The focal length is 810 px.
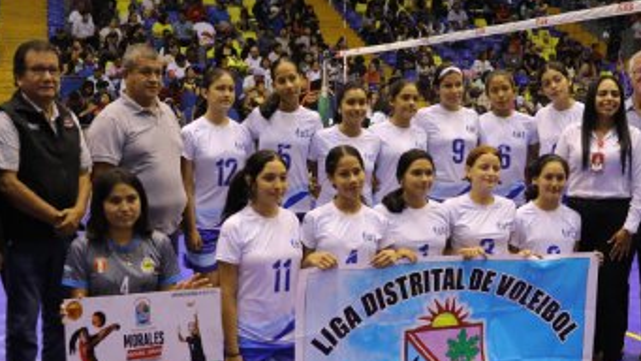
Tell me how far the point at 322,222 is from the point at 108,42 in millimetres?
14153

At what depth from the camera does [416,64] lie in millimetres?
19202

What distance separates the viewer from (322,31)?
23307 millimetres

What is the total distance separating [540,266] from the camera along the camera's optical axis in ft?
15.0

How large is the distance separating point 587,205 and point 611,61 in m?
17.7

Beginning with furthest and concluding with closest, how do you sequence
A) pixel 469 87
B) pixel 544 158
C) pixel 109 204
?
pixel 469 87, pixel 544 158, pixel 109 204

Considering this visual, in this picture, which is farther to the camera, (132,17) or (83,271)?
(132,17)

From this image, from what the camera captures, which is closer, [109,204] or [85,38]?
[109,204]

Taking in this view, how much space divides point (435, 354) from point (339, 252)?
774mm

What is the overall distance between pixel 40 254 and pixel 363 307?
5.71ft

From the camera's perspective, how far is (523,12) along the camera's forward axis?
2529cm

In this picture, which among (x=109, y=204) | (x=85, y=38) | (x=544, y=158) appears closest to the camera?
(x=109, y=204)

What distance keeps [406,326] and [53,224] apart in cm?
194

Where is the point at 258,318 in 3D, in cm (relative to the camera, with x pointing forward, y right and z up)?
(433, -33, -74)

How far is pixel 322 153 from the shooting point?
17.9 feet

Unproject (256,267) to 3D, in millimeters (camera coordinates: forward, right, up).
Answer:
(4285, -335, -462)

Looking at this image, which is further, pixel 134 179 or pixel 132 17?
pixel 132 17

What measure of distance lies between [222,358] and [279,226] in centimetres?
77

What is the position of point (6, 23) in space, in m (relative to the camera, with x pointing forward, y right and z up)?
(20.74, -7.90, 3.95)

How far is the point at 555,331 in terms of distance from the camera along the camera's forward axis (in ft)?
15.2

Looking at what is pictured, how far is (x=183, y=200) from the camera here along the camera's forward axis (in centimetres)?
472

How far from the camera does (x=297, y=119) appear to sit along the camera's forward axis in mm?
5524

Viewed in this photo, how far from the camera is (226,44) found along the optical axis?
1855 cm
